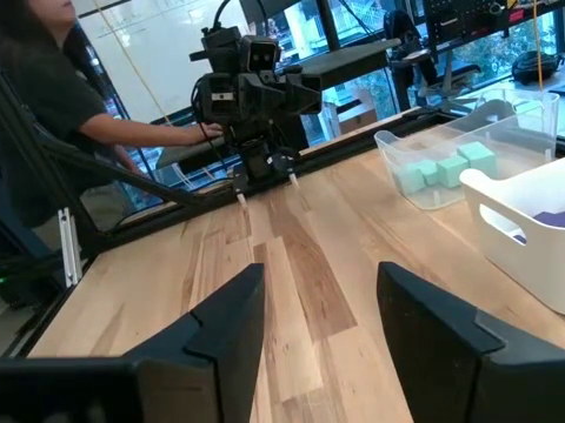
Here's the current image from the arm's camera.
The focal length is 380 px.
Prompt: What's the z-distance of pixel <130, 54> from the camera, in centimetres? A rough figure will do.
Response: 300 centimetres

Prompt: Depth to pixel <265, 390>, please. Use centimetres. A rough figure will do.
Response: 31 centimetres

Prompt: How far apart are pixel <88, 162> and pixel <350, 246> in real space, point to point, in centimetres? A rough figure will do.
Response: 51 centimetres

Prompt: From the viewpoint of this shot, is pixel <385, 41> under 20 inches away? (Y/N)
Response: N

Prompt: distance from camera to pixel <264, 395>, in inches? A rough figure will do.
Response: 12 inches

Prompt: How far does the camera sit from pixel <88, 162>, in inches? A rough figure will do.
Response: 27 inches

